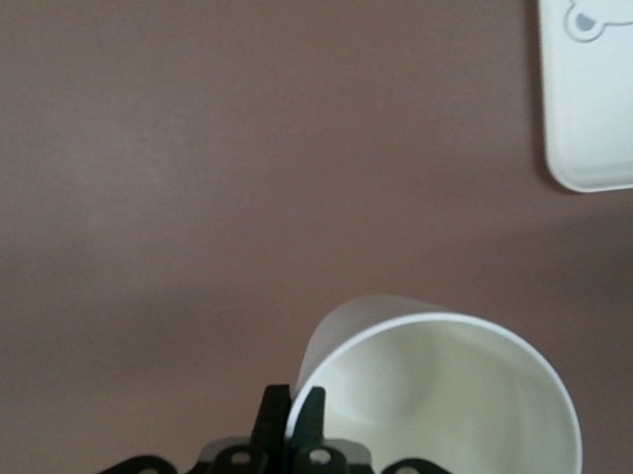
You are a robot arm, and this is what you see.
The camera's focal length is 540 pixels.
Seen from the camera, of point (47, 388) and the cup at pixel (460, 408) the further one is point (47, 388).
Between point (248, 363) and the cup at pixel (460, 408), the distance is 11.4 inches.
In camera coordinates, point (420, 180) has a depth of 16.9 inches.
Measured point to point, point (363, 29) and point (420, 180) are 5.0 inches apart.
